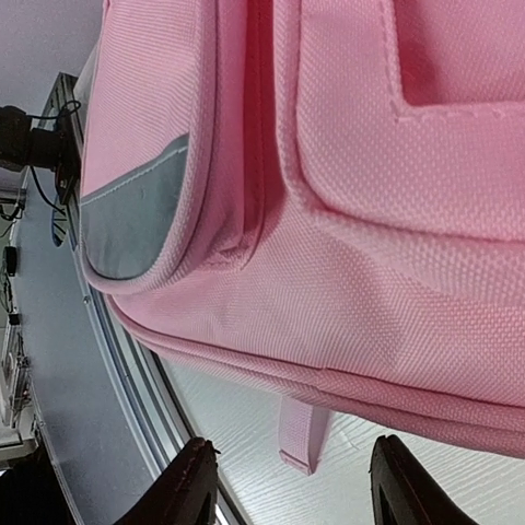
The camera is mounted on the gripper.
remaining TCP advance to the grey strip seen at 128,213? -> Roughly 1.0in.
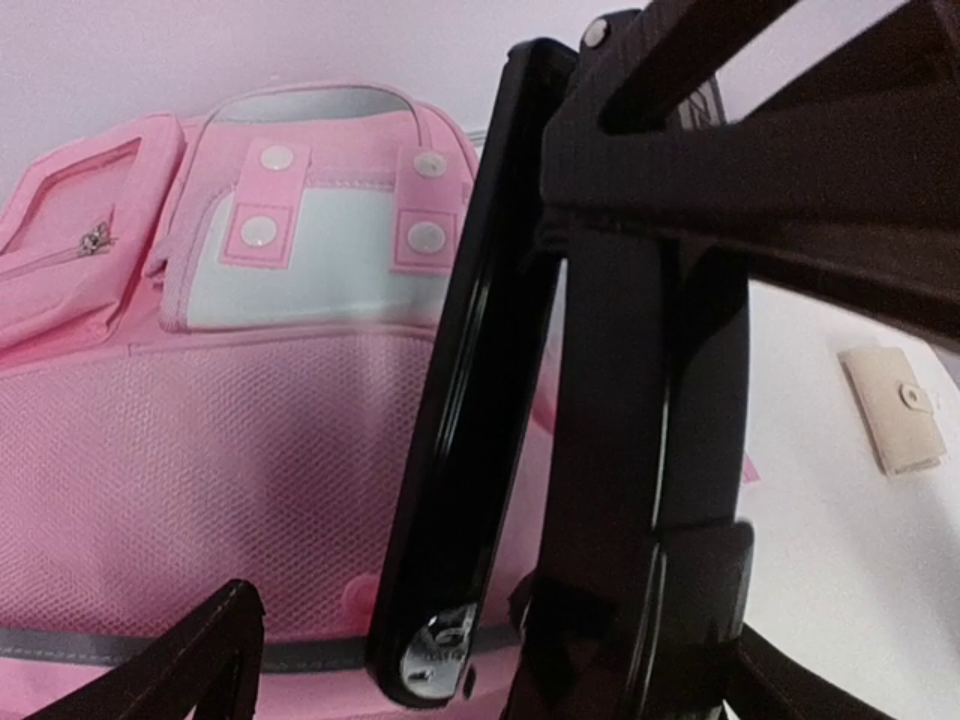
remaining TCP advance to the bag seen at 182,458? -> Roughly 1.3in.
